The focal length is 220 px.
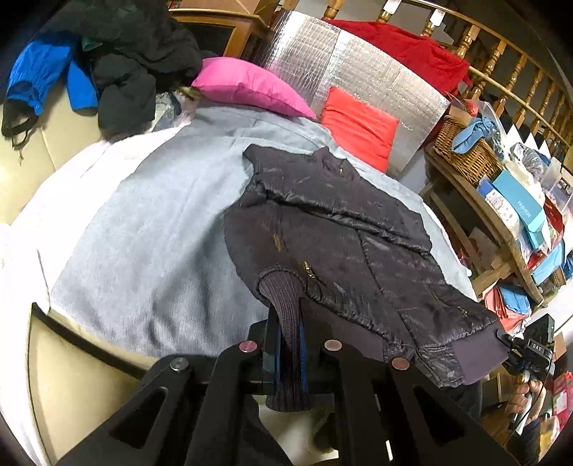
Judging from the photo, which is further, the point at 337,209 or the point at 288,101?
the point at 288,101

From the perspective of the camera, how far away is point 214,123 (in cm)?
57.7

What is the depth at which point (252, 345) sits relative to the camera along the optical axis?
3.29 inches

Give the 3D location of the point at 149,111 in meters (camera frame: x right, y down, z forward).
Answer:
(-0.328, -0.320, 0.380)

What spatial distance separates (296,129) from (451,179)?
79.5 cm

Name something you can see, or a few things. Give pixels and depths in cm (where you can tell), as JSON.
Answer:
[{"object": "blue box", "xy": [519, 204]}, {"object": "grey blanket", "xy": [143, 229], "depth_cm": 27.3}, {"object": "dark quilted jacket", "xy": [343, 251], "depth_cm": 37.3}, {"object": "pink pillow", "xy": [246, 88], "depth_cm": 49.1}]

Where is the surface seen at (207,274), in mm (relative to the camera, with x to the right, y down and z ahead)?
(-100, 39, 267)

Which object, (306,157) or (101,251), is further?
(306,157)

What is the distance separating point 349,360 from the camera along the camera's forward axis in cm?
7.1

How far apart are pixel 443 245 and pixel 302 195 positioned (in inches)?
25.04

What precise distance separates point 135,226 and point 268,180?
0.240 meters

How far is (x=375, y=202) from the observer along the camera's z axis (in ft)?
1.624

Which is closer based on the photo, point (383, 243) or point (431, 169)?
point (383, 243)

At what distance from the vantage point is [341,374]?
0.064 meters

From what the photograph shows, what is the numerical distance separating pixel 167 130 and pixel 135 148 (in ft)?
0.456

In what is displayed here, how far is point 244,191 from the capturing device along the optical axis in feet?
1.244

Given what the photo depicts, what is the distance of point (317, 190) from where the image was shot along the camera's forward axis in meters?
0.415

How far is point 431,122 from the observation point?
0.896 metres
